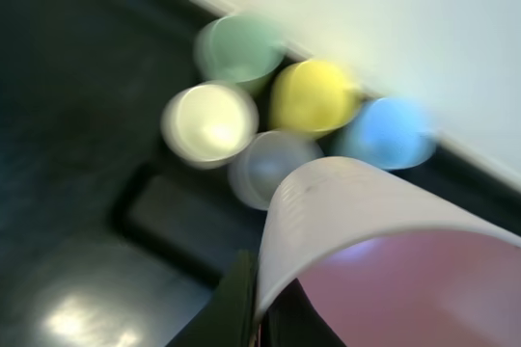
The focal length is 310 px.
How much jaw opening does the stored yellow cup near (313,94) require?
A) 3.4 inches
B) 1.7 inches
A) 3.4 inches
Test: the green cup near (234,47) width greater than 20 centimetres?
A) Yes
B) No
B) No
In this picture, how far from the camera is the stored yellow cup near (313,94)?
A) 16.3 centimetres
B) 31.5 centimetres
B) 31.5 centimetres
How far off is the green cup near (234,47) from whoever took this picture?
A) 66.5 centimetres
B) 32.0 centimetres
B) 32.0 centimetres
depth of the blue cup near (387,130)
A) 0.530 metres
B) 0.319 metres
B) 0.319 metres
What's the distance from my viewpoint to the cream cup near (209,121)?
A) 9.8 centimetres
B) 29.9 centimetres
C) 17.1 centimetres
B) 29.9 centimetres
